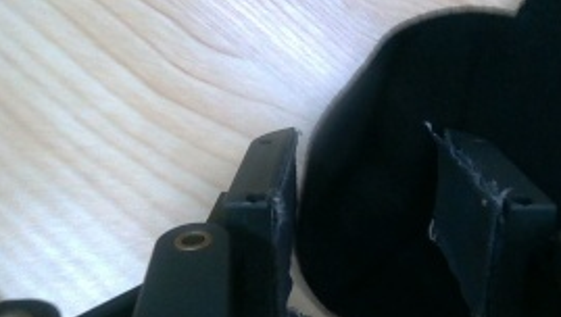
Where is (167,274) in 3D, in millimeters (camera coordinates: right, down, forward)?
(-15, 16, 64)

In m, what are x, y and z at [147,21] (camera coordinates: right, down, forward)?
(-0.038, -0.040, 0.134)

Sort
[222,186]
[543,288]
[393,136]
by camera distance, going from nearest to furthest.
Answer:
[543,288]
[393,136]
[222,186]

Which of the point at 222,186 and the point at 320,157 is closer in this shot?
the point at 320,157

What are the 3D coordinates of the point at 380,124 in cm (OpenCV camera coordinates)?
(2.2, -0.8, 9.7)

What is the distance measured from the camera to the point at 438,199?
91mm

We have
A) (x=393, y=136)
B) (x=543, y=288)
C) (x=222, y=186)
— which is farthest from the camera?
(x=222, y=186)

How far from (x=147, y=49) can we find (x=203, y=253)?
3.22 inches

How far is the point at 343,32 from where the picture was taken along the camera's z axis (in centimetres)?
12.6

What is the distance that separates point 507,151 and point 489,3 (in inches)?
2.10

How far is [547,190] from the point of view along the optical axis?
9.3 cm

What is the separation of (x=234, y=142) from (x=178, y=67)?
28 millimetres

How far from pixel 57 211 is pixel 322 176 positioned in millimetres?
70

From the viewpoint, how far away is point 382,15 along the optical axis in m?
0.13

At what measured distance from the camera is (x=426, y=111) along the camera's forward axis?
0.318 ft

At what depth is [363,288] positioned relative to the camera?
9.2 centimetres

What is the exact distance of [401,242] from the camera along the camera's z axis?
0.09 meters

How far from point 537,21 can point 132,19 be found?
110mm

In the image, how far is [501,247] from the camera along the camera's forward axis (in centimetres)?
6.9

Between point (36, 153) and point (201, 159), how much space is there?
0.04 metres

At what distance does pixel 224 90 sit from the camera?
12.5 centimetres

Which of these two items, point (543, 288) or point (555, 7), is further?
point (555, 7)

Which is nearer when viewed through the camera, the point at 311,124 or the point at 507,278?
the point at 507,278
